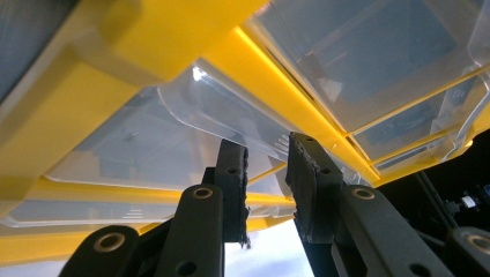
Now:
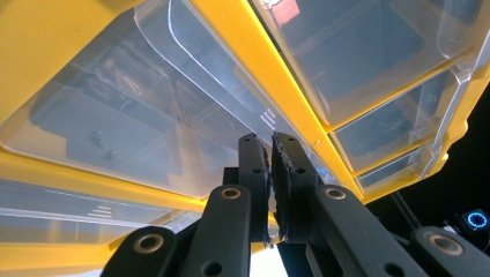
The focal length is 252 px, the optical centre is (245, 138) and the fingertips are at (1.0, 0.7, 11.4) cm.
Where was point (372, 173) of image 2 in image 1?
[391, 161]
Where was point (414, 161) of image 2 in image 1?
[435, 145]
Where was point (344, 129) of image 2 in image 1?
[362, 132]
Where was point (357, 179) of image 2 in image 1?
[374, 167]
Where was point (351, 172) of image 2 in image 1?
[368, 161]
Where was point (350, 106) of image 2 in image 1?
[368, 114]
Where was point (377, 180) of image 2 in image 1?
[394, 163]
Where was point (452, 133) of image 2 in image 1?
[477, 126]
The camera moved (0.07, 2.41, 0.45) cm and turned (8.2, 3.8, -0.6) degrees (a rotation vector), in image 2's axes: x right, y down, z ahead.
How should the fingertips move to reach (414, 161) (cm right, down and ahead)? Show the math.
Same point in image 1: (435, 145)
Lens distortion: small
Without the rotation = (435, 145) rotated by (-8.2, -3.8, 0.6) degrees = (412, 182)
Parallax in y = 182 - 161 = 21 px
Pixels from centre = 182 - 138 = 44 px
Depth = (focal length * move down - pixels from centre * move ahead) / parallax = (252 * 2.41 - 44 * 0.45) / 21 = (607.32 - 19.8) / 21 = 587.52 / 21 = 28.0 cm
Right of the camera ~ 19.0 cm
Down from the camera ~ 2.5 cm
From the fingertips = (right, down, depth) - fingertips = (19.0, 2.5, 28.0) - (1.0, 0.7, 11.4) = (18.0, 1.8, 16.6) cm
Between the fingers? no
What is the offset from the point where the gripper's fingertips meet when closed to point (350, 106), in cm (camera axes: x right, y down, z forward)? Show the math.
Same point in image 1: (368, 114)
Lens distortion: small
Without the rotation = (368, 114) rotated by (-8.2, -3.8, 0.6) degrees = (348, 151)
Parallax in y = 151 - 106 = 45 px
Pixels from centre = 151 - 138 = 13 px
Depth = (focal length * move down - pixels from centre * move ahead) / parallax = (252 * 2.41 - 13 * 0.45) / 45 = (607.32 - 5.85) / 45 = 601.47 / 45 = 13.4 cm
Right of the camera = (x - centre x) * depth / focal length = (350 - 245) * 13.4 / 252 = 5.6 cm
Down from the camera = (y - centre y) * depth / focal length = (106 - 138) * 13.4 / 252 = -1.7 cm
From the fingertips = (right, down, depth) - fingertips = (5.6, -1.7, 13.4) - (1.0, 0.7, 11.4) = (4.6, -2.4, 2.0) cm
Between the fingers? no
